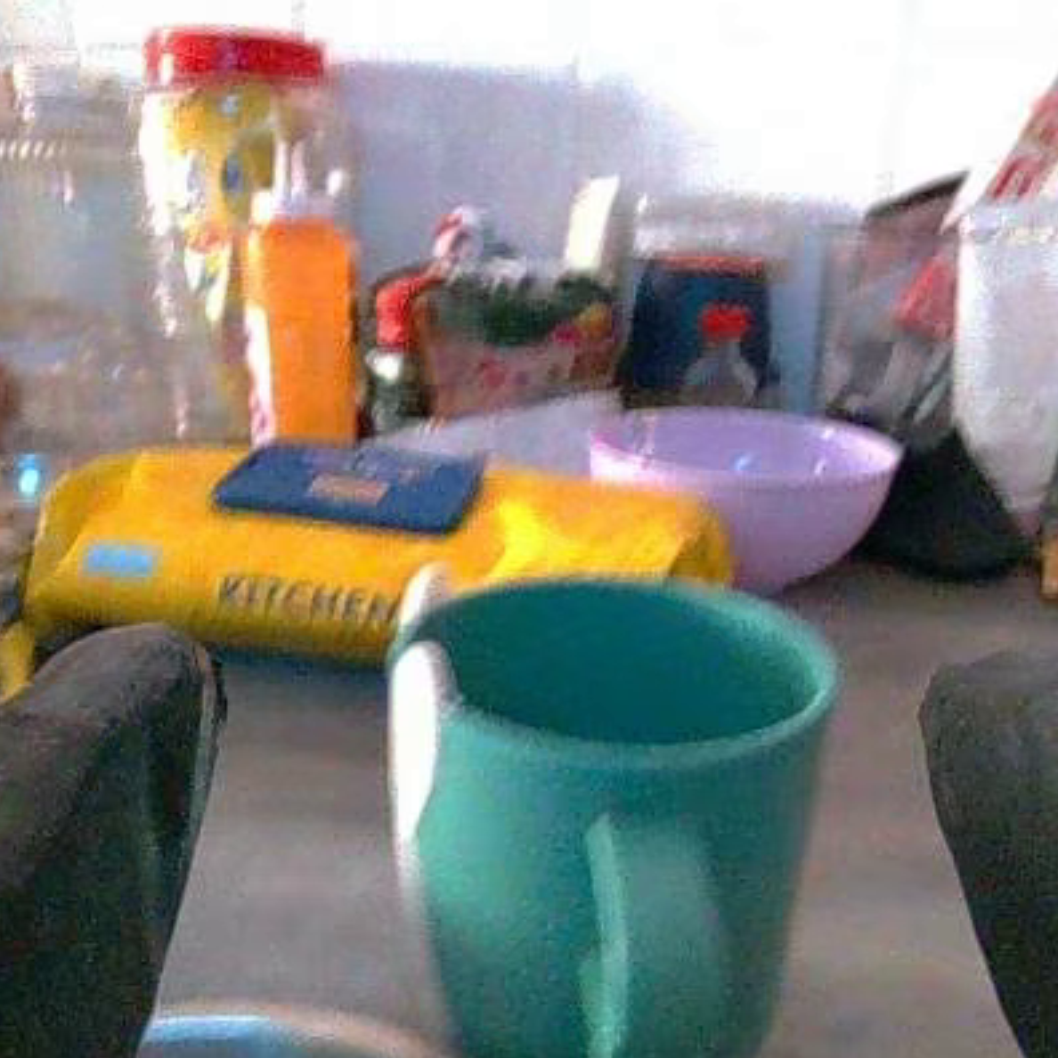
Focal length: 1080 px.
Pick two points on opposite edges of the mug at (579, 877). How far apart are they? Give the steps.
True size ~ 7.3 cm
Edge pixels: (394, 841), (790, 919)
Apparent size = sqrt((790 - 394)**2 + (919 - 841)**2) = 404 px
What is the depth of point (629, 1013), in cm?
15.9
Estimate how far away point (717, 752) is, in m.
0.169
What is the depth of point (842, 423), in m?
0.551
